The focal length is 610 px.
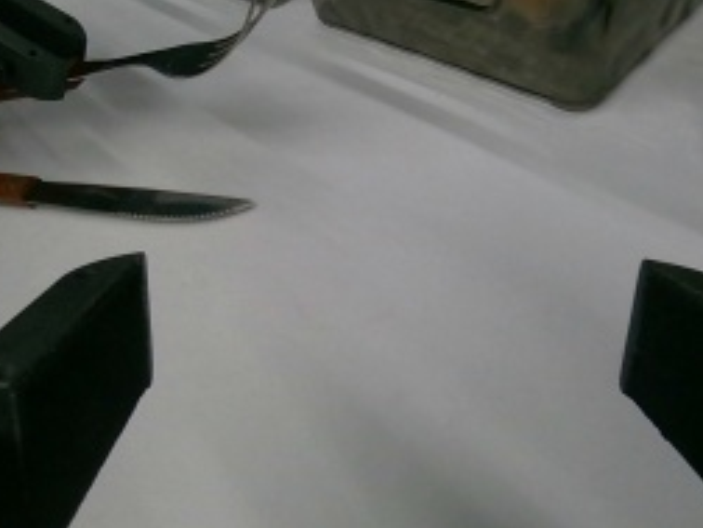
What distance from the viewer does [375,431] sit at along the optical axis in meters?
0.159

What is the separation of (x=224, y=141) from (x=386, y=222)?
0.091m

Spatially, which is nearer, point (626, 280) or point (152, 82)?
point (626, 280)

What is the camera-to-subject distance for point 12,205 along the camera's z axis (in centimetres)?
26.4

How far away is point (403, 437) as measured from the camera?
0.157m

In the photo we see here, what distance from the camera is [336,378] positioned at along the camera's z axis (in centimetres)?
17.2

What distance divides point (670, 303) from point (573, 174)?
11.4 cm

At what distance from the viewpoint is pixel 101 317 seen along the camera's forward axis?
3.07 inches

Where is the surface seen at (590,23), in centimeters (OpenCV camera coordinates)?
(7.3, -7.3, 18.5)

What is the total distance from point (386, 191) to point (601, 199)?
6.8cm

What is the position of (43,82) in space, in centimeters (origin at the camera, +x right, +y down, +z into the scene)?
(-12.2, -7.2, 23.1)

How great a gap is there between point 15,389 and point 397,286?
13.4 centimetres

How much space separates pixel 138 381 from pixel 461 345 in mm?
99

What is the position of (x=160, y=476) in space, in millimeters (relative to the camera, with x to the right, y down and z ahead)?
(-53, 58, 167)

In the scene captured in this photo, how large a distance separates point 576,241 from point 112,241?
0.547 ft

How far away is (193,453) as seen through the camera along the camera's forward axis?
16.9 cm

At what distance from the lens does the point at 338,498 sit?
151 mm

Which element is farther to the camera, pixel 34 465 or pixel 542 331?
pixel 542 331

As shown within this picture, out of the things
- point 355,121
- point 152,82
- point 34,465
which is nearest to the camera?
point 34,465

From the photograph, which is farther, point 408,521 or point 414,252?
point 414,252

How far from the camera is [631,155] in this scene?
7.60 inches

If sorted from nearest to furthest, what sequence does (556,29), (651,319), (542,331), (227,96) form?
(651,319), (542,331), (556,29), (227,96)

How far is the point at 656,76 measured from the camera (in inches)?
8.29
